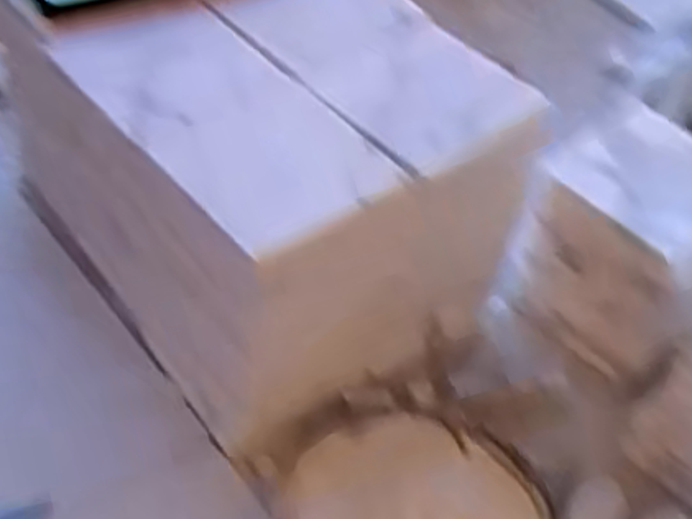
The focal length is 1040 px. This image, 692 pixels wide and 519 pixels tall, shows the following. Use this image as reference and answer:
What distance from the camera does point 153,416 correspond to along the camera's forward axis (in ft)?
2.102

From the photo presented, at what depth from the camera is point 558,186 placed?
0.655 m

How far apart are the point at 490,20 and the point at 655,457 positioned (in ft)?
1.521

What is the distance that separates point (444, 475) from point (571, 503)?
0.083 meters

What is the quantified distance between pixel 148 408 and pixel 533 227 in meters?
0.273

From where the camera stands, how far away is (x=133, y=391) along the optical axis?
65.5 centimetres

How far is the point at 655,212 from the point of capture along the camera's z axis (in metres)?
0.645

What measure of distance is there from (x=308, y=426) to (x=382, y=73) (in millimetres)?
222

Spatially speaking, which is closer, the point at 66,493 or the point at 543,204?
the point at 66,493

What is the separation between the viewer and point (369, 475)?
58.3 centimetres

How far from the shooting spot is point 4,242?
2.411 ft

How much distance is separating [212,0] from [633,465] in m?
0.381

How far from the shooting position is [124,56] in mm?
603

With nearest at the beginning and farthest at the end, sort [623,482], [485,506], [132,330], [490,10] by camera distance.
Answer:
1. [485,506]
2. [623,482]
3. [132,330]
4. [490,10]

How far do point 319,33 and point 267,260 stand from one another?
0.185 metres

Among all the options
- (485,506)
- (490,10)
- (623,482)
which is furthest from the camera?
(490,10)

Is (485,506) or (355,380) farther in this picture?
(355,380)

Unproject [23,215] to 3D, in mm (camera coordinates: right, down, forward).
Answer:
(-233, -31, 753)

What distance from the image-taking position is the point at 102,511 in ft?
1.962

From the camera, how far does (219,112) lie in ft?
1.881

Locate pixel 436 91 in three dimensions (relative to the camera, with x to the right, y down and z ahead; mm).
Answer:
(52, -96, 599)

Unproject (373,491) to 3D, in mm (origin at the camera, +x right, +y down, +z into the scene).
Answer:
(15, 128, 573)

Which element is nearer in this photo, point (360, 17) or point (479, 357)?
point (360, 17)
